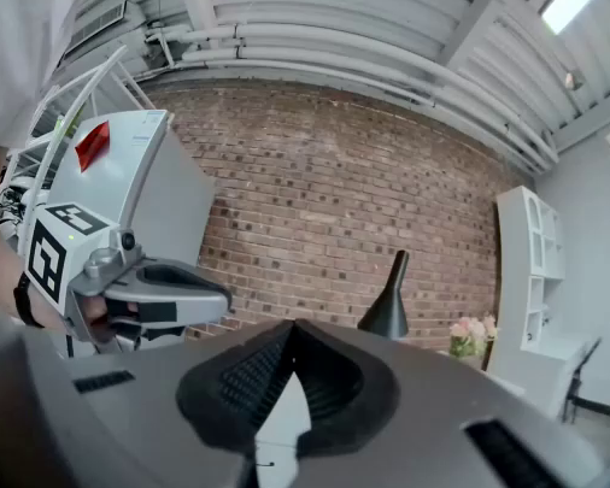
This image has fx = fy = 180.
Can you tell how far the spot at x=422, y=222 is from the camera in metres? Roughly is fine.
1.05 metres
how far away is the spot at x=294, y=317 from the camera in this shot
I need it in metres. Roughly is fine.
0.93 metres
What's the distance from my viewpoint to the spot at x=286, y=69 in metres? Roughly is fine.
1.08 metres
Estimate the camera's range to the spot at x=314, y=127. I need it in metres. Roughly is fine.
1.07 metres
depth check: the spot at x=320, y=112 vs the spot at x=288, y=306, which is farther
The spot at x=320, y=112
